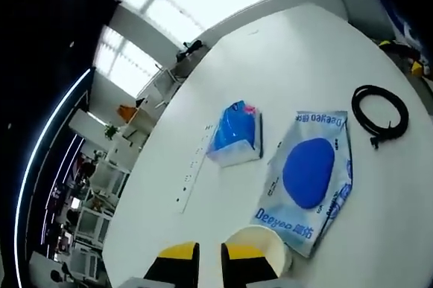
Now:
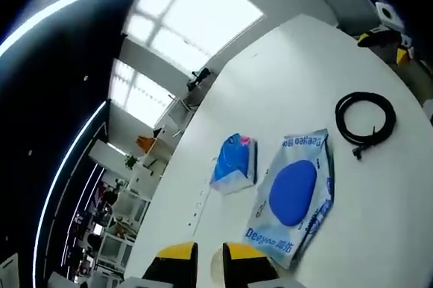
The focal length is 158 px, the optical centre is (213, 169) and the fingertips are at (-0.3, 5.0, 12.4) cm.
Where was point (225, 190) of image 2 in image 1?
[224, 161]
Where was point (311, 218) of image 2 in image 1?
[332, 201]
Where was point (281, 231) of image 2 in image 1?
[296, 214]
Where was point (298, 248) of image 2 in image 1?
[319, 233]
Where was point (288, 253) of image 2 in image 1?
[308, 239]
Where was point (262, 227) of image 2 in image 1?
[275, 207]
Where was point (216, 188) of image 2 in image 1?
[213, 159]
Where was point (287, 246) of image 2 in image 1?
[306, 231]
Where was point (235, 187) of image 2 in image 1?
[238, 159]
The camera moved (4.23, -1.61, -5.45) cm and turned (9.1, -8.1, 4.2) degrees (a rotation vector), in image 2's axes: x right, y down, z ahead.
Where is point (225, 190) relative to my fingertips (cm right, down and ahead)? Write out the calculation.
Same point in image 1: (224, 161)
Lens distortion: small
Corrected for the turn = (224, 161) rotated by (-9.1, 8.1, -4.2) degrees = (247, 185)
Disparity in x = 247 - 225 = 22 px
Pixels from centre = 247 - 213 = 34 px
Depth = (focal length · move right - pixels from centre · move ahead) / disparity = (158 · 4.23 - 34 · (-5.45)) / 22 = (668.34 - (-185.3)) / 22 = 853.64 / 22 = 38.8 cm
Right of the camera = (x - centre x) · depth / focal length = (225 - 213) · 38.8 / 158 = 2.9 cm
Down from the camera = (y - centre y) · depth / focal length = (190 - 169) · 38.8 / 158 = 5.2 cm
Offset = (right, down, depth) - fingertips = (2.9, 5.2, 38.8) - (-0.3, 5.0, 12.4) = (3.2, 0.2, 26.4) cm
Would the fingertips close on that exact spot? no
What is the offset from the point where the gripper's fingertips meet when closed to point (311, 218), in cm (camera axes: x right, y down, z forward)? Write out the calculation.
Same point in image 1: (332, 201)
Lens distortion: too large to triangulate
Depth ≈ 18.7 cm
Right of the camera ≈ 14.1 cm
Down from the camera ≈ 7.1 cm
Offset = (right, down, depth) - fingertips = (14.1, 7.1, 18.7) - (-0.3, 5.0, 12.4) = (14.4, 2.1, 6.3) cm
Would the fingertips close on that exact spot? no
